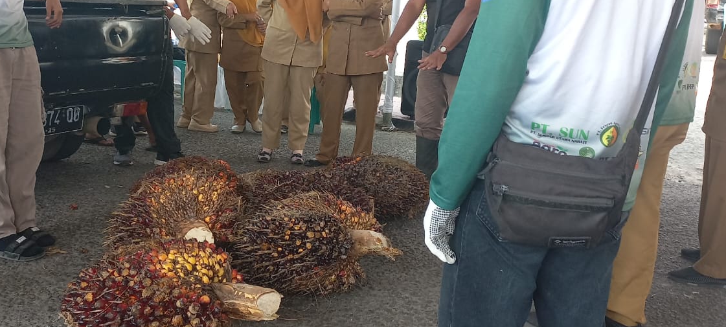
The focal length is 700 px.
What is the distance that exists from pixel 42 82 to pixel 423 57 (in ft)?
8.84

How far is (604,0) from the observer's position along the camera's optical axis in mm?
1579

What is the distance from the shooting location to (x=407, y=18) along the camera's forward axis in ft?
17.8

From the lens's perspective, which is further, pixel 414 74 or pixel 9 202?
pixel 414 74

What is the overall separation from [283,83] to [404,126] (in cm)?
240

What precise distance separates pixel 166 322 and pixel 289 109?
3816mm

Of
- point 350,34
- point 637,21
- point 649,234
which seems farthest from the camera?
point 350,34

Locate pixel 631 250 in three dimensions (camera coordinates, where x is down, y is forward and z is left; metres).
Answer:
(0.37, 3.10, -1.13)

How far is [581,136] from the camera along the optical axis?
1.61 m

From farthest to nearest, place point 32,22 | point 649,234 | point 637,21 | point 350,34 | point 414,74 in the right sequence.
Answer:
1. point 414,74
2. point 350,34
3. point 32,22
4. point 649,234
5. point 637,21

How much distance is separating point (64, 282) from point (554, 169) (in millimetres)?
2562

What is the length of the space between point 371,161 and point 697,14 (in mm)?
2321

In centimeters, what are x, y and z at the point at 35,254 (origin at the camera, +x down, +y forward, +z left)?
(47, 352, 169)

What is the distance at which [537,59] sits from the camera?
1625mm

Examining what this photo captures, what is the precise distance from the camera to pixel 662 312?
355 centimetres

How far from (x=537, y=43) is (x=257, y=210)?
2.15 meters

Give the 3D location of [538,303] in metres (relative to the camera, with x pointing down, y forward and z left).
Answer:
(0.36, 1.84, -0.44)

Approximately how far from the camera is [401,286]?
141 inches

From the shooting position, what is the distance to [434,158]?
5.58 meters

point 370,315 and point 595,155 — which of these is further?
point 370,315

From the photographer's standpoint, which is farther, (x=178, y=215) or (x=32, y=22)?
(x=32, y=22)

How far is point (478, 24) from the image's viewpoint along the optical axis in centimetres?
163

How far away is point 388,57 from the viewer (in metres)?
5.71
